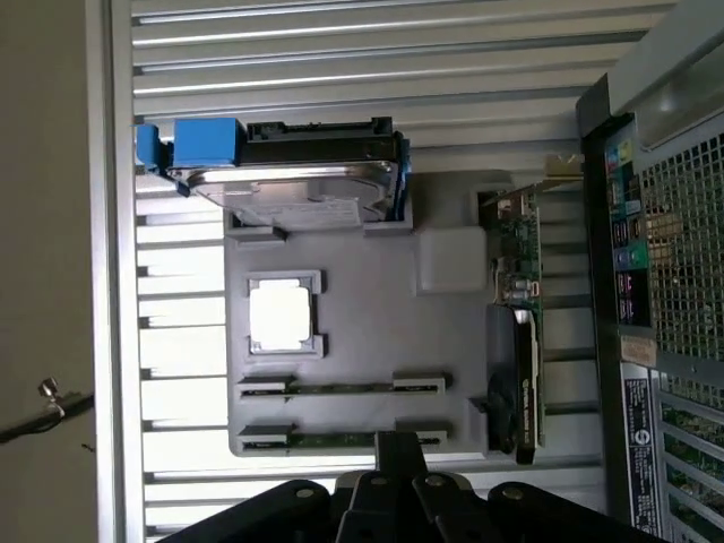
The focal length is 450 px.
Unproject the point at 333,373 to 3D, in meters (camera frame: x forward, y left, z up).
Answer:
(0.330, 0.021, -0.072)

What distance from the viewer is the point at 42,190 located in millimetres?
1326

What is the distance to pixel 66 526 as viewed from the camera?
1275 millimetres

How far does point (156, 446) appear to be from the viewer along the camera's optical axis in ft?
1.12

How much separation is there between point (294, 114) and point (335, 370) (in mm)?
201

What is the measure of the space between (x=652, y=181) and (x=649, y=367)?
11.6cm

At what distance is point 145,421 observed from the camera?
1.134 ft

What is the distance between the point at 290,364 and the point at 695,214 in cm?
26.9

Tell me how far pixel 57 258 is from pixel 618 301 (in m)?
1.48

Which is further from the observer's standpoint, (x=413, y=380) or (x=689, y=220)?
(x=413, y=380)

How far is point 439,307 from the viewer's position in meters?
0.33

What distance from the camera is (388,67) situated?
349mm

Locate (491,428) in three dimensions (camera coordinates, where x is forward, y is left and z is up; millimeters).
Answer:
(292, -86, -100)

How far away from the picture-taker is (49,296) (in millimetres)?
1309

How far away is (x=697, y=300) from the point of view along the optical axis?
236 mm

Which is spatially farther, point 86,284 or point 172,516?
point 86,284

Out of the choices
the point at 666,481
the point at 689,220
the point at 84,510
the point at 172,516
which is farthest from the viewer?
the point at 84,510

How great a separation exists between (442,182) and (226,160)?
195 mm

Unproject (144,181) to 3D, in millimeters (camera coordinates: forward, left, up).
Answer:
(352, 172, 76)

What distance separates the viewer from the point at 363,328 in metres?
0.33

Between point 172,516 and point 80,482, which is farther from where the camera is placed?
point 80,482

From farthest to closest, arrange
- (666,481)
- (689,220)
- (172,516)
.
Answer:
(172,516) > (666,481) > (689,220)

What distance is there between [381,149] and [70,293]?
1.42 metres
